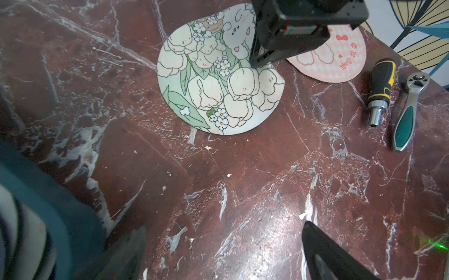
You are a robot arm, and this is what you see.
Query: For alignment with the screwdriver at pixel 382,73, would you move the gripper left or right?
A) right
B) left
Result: A
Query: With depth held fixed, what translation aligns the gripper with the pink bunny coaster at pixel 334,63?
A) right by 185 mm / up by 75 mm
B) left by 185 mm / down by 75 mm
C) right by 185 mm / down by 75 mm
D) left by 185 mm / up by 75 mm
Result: A
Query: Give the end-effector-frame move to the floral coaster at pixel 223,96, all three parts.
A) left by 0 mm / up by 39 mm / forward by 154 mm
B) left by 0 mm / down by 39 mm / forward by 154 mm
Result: A
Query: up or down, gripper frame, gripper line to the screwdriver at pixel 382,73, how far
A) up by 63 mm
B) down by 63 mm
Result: A
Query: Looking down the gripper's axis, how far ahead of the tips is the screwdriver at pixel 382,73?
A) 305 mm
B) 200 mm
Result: B
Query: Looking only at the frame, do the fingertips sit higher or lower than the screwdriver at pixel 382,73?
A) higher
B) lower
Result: B
